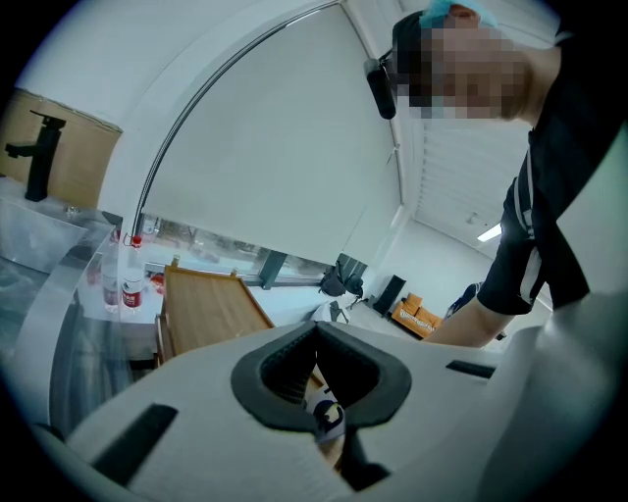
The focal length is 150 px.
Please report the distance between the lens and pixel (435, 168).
193.3 cm.
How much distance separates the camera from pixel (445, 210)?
Maybe 266.3 cm.
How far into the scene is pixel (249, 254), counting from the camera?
About 124.8 cm.
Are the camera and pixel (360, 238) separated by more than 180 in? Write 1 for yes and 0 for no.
0
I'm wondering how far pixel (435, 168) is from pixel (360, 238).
Roughly 187.4 cm.
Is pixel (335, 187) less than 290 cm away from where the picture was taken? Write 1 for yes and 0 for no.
1
